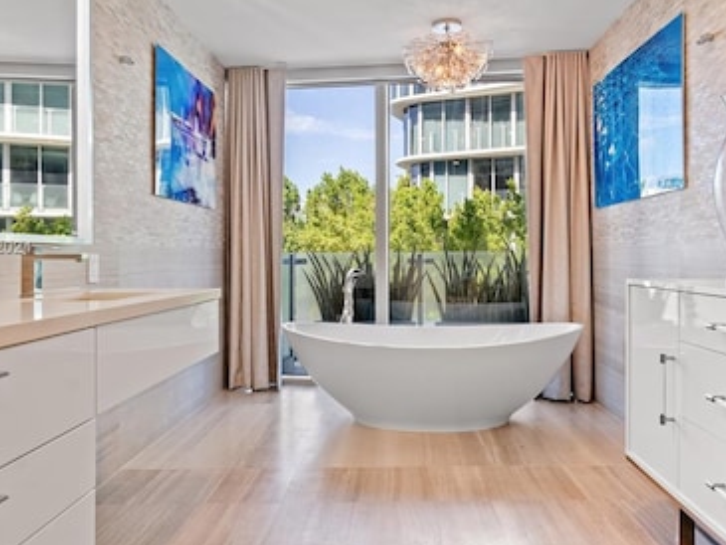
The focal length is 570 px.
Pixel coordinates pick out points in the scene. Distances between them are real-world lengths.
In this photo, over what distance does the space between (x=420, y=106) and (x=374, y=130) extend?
0.40 m

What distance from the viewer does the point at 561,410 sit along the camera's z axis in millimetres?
3719

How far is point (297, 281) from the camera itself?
467cm

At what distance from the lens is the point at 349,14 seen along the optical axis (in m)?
3.46

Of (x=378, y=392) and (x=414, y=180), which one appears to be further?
(x=414, y=180)

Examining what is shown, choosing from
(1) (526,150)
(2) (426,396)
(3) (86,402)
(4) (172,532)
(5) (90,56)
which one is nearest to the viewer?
(3) (86,402)

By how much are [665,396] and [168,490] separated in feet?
6.69

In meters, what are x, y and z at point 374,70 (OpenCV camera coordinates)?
(0.11, -1.55, 4.35)

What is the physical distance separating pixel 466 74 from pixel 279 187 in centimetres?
174

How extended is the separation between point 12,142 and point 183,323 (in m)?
0.90

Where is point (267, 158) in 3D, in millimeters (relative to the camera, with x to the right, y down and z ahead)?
(-708, -876, 4414)

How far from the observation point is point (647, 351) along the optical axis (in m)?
1.91

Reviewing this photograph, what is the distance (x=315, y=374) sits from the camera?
11.3 feet

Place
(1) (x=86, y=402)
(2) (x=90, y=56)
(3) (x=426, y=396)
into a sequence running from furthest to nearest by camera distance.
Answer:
(3) (x=426, y=396) > (2) (x=90, y=56) > (1) (x=86, y=402)

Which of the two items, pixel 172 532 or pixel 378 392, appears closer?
pixel 172 532

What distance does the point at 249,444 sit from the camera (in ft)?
10.4

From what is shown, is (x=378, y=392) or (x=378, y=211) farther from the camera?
(x=378, y=211)

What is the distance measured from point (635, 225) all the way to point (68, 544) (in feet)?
10.3

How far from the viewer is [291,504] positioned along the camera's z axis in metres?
2.38

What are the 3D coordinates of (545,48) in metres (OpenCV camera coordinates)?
(1.32, -1.60, 3.93)

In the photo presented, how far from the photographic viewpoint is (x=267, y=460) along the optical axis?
9.51 feet

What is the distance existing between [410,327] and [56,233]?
2438 millimetres

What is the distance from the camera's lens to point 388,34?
3723 mm
